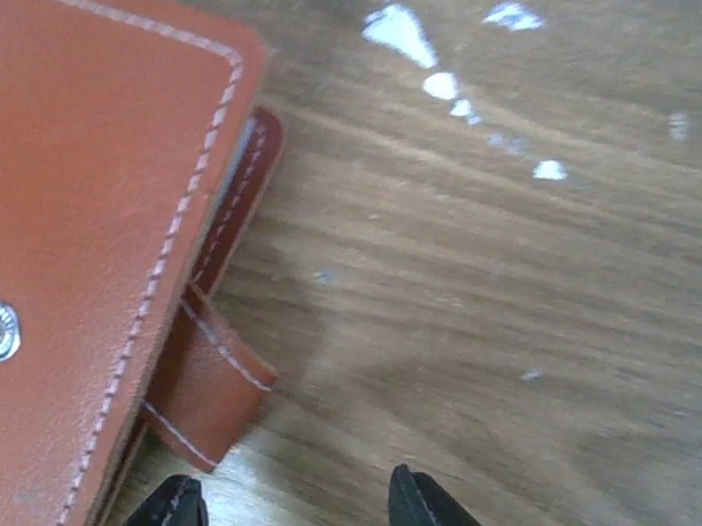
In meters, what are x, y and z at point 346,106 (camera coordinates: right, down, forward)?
(-0.001, -0.027, 0.111)

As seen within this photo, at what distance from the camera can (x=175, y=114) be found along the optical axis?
85 millimetres

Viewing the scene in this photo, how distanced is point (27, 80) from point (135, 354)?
0.04 metres

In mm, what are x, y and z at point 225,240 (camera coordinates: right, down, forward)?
(-22, -4, 108)

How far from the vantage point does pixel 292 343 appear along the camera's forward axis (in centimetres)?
11.1

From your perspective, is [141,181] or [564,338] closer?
[141,181]

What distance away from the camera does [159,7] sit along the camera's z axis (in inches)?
3.40

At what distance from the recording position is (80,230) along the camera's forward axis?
0.09 metres

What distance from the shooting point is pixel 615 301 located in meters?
0.11

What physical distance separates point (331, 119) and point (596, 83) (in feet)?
0.14

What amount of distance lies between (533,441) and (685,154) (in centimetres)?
5.3

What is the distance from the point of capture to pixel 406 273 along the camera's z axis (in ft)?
0.36

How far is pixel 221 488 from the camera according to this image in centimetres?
11.2

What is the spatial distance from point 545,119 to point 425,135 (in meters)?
0.02

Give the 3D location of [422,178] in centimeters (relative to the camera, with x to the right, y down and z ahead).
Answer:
(1.2, -1.5, 11.0)

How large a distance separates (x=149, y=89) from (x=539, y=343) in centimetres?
7.4

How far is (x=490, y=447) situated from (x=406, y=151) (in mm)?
53

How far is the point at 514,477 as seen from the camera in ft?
0.35

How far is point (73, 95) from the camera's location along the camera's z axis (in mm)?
89

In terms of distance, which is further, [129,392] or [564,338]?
[564,338]
